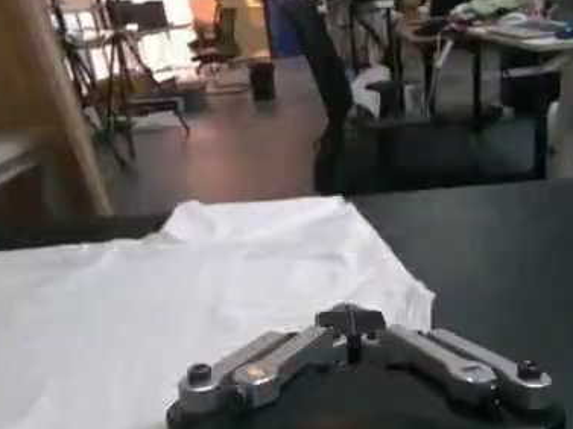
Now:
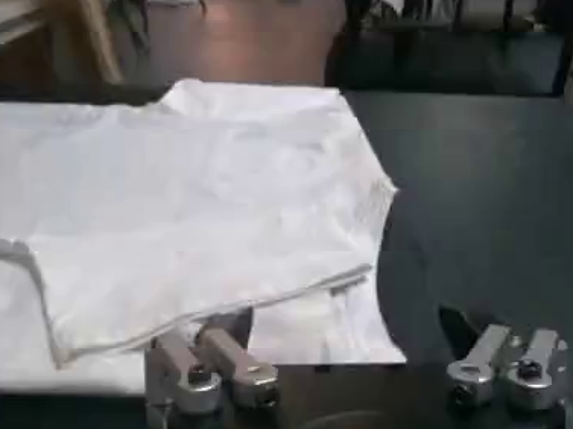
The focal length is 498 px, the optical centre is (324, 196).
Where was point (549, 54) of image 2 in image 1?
[523, 134]
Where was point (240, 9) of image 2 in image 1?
[222, 127]
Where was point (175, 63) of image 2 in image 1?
[164, 185]
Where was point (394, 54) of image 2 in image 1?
[380, 152]
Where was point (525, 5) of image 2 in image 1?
[491, 92]
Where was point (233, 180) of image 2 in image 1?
[250, 306]
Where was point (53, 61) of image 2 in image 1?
[45, 198]
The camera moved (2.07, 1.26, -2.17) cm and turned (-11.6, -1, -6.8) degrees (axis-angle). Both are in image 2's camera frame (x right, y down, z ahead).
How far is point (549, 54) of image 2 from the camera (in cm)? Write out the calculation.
Same point in image 1: (523, 134)
Lens distortion: small
Without the rotation = (523, 134) rotated by (11.6, 1, 6.8) degrees = (554, 53)
Disparity in x = 554 - 549 = 5 px, too small to triangulate
Depth by eye ≈ 306.6 cm
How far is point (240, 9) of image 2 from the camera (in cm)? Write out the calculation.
Same point in image 1: (222, 127)
Lens distortion: small
Without the rotation = (222, 127) rotated by (11.6, 1, 6.8) degrees = (241, 8)
Disparity in x = 241 - 240 = 1 px, too small to triangulate
Depth by eye ≈ 429.1 cm
